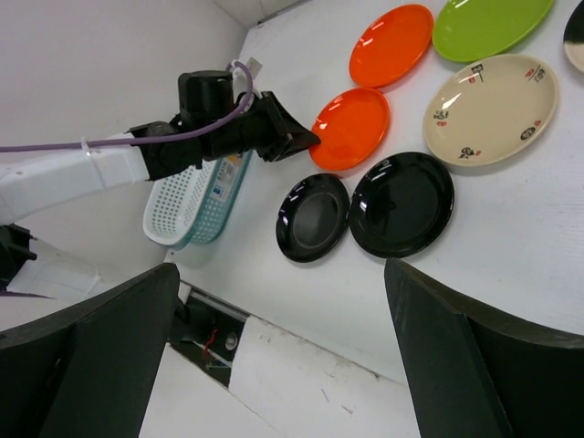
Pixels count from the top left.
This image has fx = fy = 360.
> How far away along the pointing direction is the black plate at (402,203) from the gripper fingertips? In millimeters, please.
I'd say 244 millimeters.
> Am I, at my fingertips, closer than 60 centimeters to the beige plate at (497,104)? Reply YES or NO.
YES
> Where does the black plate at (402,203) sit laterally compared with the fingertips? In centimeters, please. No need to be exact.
It comes to 15 centimeters right.
